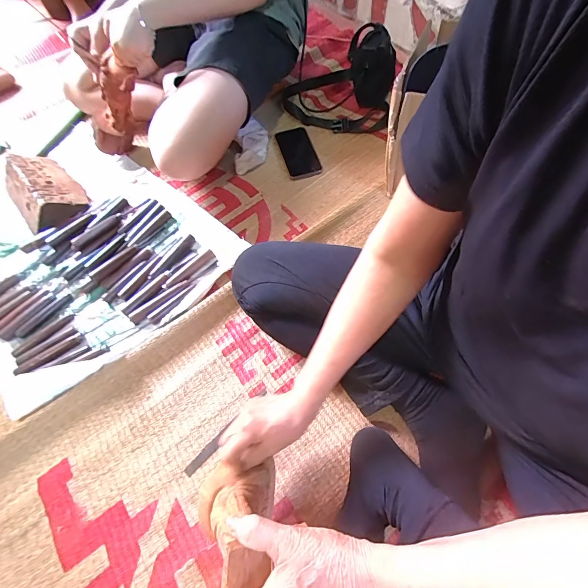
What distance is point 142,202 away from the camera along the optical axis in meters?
0.727

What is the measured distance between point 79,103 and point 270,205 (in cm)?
54.1

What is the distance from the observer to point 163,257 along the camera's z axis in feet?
2.176

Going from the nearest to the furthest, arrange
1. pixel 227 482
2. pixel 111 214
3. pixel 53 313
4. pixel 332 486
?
pixel 227 482 → pixel 332 486 → pixel 53 313 → pixel 111 214

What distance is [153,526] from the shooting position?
0.480 metres

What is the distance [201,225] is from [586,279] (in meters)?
0.636

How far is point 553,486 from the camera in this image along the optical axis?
12.96 inches

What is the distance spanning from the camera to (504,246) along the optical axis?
208mm

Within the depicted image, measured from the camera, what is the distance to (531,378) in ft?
0.868

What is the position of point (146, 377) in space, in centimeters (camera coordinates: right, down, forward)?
(-24.7, 13.8, 57.0)

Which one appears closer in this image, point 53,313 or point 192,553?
point 192,553

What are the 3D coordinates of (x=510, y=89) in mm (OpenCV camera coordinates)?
(113, -107, 171)

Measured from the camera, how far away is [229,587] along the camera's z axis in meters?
0.284

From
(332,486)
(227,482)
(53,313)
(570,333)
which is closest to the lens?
(570,333)

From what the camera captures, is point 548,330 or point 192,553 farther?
point 192,553

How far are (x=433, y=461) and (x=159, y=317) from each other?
49.3 centimetres

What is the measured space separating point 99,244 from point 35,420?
33.1cm

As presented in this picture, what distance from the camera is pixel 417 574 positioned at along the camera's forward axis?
0.868 feet

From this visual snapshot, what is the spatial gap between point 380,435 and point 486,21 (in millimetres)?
456

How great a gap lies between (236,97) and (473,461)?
0.732m

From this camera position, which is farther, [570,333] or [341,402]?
[341,402]

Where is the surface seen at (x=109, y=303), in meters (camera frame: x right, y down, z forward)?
(-0.342, 0.016, 0.623)

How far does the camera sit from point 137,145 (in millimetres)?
824
